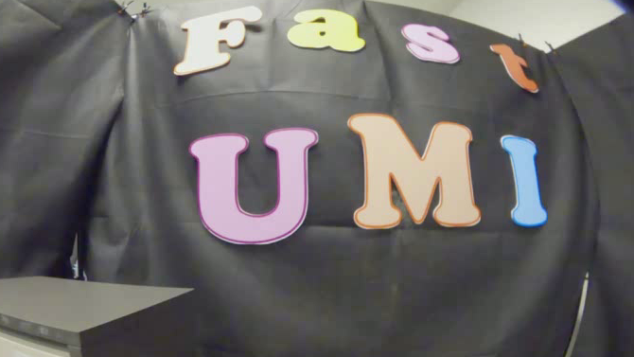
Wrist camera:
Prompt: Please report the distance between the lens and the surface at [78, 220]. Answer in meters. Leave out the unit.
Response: 0.572

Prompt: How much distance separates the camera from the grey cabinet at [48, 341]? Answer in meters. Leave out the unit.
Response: 0.140

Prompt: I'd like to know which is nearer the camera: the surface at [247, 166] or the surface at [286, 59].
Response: surface at [247, 166]

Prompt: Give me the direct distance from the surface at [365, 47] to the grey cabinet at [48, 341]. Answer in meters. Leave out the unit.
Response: 0.922

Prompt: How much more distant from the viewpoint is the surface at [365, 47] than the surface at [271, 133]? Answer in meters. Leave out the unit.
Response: 0.124

